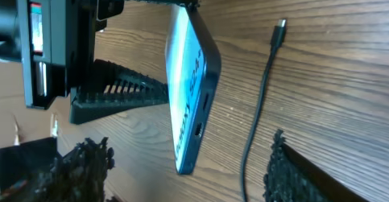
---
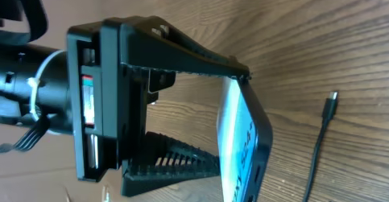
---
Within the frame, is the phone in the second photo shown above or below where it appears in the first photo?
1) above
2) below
2) below
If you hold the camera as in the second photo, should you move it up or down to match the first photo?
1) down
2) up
1) down
